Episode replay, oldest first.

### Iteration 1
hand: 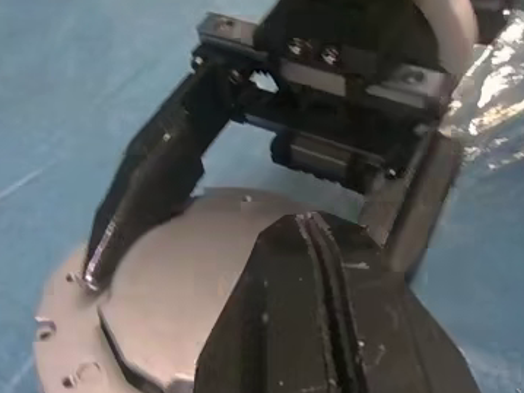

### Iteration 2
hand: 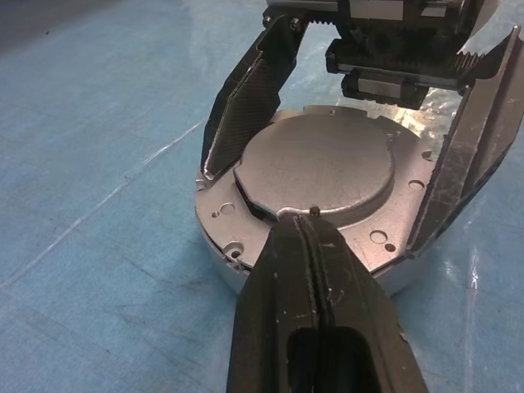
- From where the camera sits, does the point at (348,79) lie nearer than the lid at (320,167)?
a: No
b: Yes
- a: No
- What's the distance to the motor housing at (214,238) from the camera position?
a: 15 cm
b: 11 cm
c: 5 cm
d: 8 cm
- b: 11 cm
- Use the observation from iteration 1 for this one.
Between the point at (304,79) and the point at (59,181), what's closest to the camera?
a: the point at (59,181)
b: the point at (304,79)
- b: the point at (304,79)
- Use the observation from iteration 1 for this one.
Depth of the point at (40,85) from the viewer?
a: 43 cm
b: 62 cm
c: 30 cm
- c: 30 cm
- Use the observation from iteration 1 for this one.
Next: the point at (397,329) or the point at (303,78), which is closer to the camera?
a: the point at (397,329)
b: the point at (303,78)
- a: the point at (397,329)
